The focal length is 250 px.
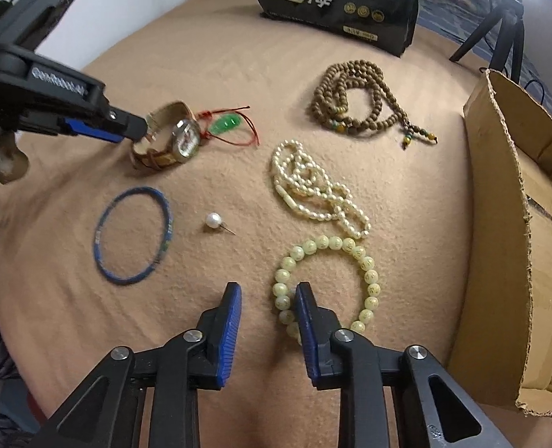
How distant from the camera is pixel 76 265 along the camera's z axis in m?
0.138

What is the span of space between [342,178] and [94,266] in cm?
18.2

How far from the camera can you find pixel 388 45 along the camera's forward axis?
0.221 m

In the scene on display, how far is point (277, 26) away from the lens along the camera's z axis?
0.847 feet

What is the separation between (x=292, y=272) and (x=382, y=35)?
295 millimetres

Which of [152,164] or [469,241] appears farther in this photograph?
[152,164]

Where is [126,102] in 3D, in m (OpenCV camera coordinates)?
(-0.160, -0.132, 0.205)

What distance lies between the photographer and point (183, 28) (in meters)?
0.282

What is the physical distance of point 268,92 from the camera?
0.627 feet

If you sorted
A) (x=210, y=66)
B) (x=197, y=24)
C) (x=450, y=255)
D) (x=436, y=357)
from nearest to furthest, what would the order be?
1. (x=436, y=357)
2. (x=450, y=255)
3. (x=210, y=66)
4. (x=197, y=24)

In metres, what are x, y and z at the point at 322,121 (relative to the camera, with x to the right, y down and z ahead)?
(0.035, -0.077, 0.171)

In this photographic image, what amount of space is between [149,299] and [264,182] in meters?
0.101

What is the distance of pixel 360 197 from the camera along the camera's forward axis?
146mm

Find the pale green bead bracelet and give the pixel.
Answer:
(327, 280)

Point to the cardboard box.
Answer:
(520, 216)

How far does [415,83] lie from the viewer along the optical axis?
0.199m

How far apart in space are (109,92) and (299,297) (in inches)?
12.41

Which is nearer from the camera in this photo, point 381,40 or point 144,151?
point 144,151

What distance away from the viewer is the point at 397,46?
0.704 feet
